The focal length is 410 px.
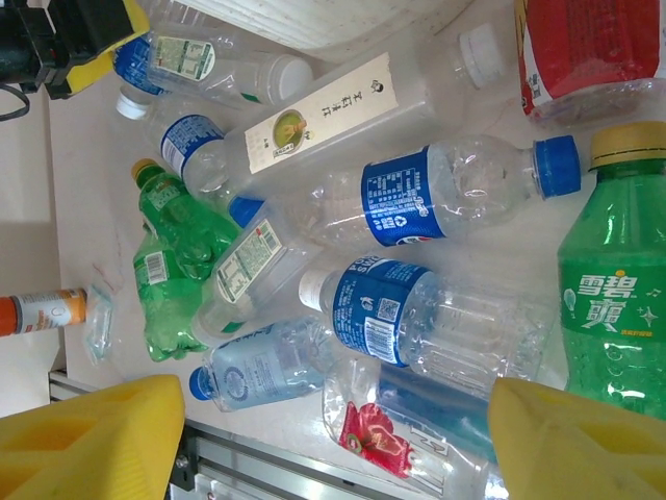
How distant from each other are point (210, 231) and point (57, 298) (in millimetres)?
357

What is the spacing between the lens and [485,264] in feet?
0.851

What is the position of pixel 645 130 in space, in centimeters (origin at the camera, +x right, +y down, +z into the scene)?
(13.7, -5.2, 17.6)

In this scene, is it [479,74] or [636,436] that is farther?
[479,74]

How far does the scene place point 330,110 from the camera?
0.255 meters

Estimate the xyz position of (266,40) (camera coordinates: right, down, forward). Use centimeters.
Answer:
(-5.1, -16.8, 32.5)

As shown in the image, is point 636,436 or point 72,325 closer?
point 636,436

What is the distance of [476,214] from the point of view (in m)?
0.219

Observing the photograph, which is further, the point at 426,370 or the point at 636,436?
the point at 426,370

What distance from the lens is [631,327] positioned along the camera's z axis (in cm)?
16.6

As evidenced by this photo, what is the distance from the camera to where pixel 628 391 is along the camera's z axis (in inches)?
6.73

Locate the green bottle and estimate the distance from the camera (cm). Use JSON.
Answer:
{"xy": [614, 302], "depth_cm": 16.9}

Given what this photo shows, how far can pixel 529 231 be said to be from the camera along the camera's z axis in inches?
9.59

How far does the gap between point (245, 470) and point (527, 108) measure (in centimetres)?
40.2

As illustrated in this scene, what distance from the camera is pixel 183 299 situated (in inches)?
15.29

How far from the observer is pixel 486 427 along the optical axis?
22.5 centimetres

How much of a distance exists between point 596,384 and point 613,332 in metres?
0.027

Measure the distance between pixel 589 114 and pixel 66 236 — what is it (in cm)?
70.0
